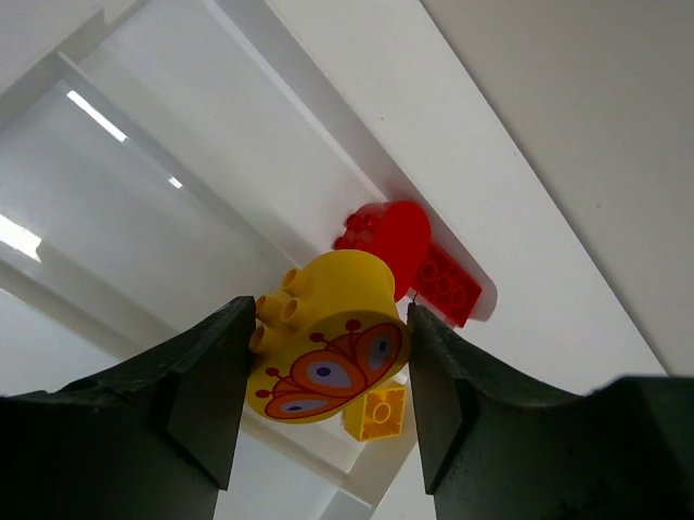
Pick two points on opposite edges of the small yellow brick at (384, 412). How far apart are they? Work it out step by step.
Actual size ≈ 4.1 cm
Endpoints: (350, 434), (405, 400)
Size in pixels = √((405 - 350)² + (434 - 400)²) = 65 px
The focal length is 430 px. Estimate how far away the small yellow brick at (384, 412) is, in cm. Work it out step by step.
Depth = focal length × actual size / size in pixels = 430 × 4.1 / 65 = 27.1 cm
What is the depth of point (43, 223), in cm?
18.2
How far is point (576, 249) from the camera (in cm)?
39.3
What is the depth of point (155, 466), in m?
0.07
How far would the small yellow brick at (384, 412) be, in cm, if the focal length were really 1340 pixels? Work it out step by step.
Depth = focal length × actual size / size in pixels = 1340 × 4.1 / 65 = 84.5 cm
